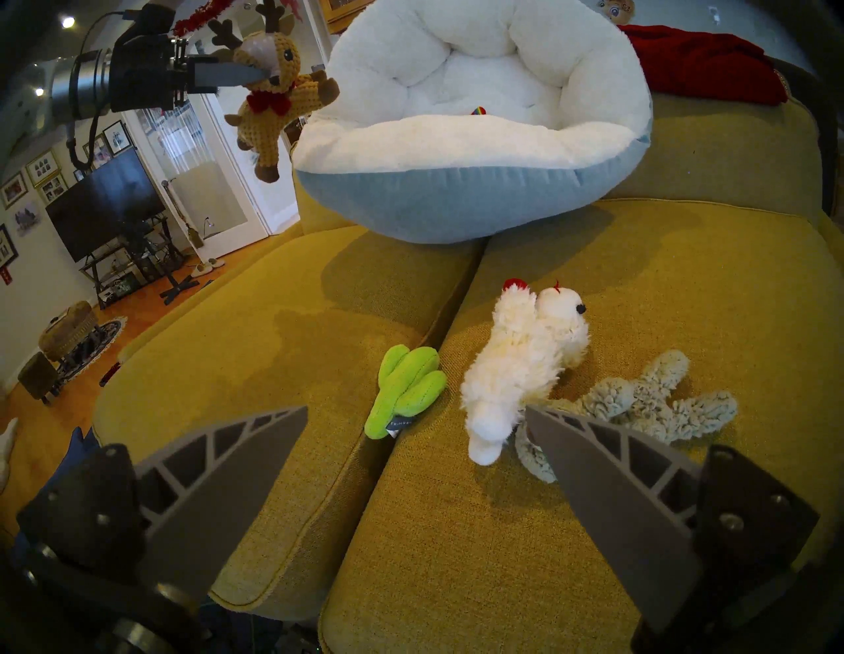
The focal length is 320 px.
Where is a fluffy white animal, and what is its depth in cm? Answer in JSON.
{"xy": [540, 332], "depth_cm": 24.1}
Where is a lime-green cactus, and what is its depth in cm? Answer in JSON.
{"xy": [411, 382], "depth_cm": 30.9}
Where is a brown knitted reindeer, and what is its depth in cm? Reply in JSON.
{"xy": [279, 98], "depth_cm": 33.4}
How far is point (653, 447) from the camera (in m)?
0.067
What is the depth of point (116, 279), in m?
3.372
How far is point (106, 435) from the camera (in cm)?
37.1
